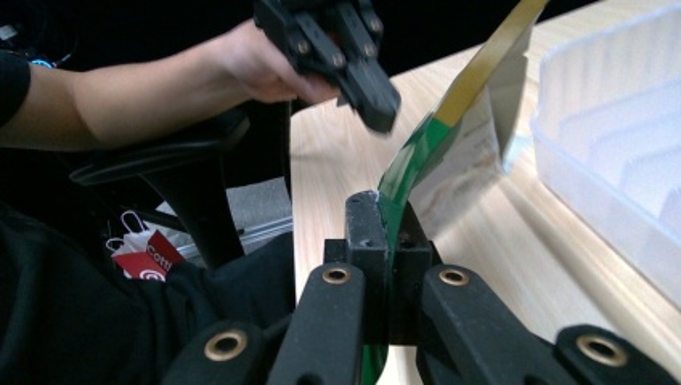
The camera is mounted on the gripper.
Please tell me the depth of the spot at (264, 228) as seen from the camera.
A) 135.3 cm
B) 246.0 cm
A
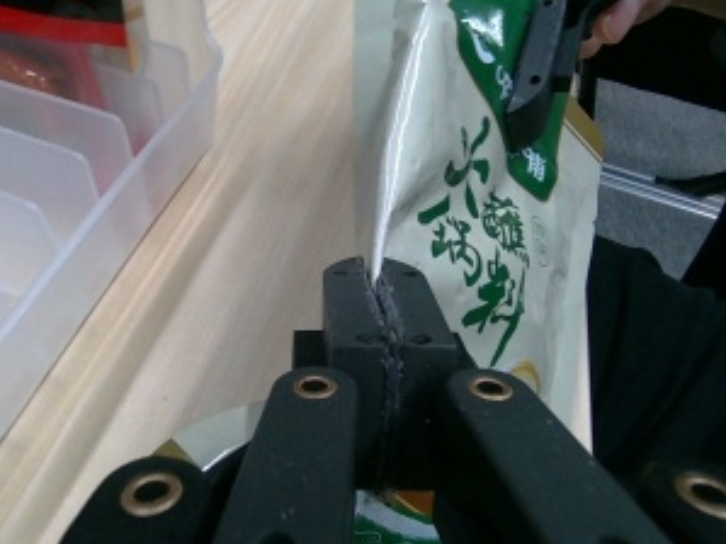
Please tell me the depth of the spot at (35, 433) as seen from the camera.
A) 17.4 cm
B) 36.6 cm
A
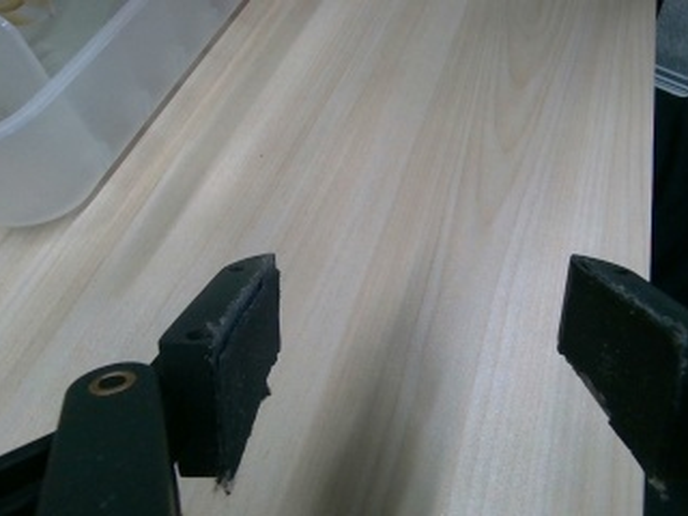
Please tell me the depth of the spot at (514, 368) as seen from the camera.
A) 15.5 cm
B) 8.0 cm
A
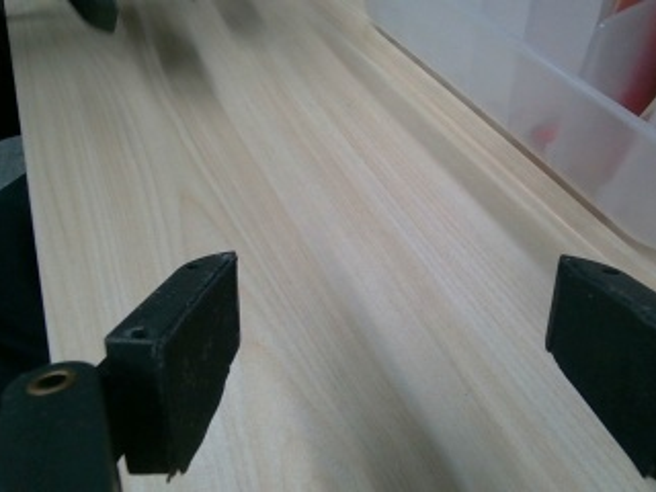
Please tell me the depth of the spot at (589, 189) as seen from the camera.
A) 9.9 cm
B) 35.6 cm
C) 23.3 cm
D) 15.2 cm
D
